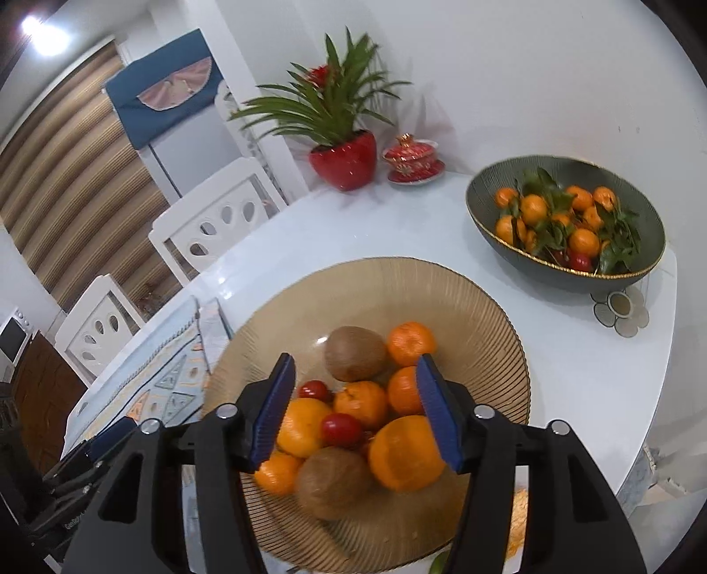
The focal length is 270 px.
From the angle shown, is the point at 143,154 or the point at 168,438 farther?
the point at 143,154

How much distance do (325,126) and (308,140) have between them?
0.507 ft

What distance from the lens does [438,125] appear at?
449mm

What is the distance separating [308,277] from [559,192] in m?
0.30

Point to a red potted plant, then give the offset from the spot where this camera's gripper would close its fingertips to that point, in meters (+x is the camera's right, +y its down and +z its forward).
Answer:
(345,161), offset (-0.019, -0.302, 0.385)

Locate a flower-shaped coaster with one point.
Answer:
(621,311)

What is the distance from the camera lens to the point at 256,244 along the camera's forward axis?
1.861 ft

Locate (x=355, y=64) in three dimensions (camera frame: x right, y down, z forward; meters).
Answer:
(0.001, -0.444, 0.397)

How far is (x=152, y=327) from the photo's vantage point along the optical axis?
1.670 feet

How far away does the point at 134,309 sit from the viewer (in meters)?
0.61

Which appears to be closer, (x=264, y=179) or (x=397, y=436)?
(x=397, y=436)

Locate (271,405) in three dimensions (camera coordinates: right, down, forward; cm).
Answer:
(-2.8, 3.9, 8.5)

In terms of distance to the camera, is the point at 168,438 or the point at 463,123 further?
the point at 463,123

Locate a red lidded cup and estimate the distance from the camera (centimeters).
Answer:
(413, 161), 44.7 centimeters

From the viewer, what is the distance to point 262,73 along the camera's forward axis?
1.517 ft

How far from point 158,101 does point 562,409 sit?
53.01 inches

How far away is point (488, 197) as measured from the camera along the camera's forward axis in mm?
317

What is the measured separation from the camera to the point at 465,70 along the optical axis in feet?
1.02

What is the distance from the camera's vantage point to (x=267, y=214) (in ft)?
2.35

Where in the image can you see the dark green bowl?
(522, 252)

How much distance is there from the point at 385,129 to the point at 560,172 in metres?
0.41
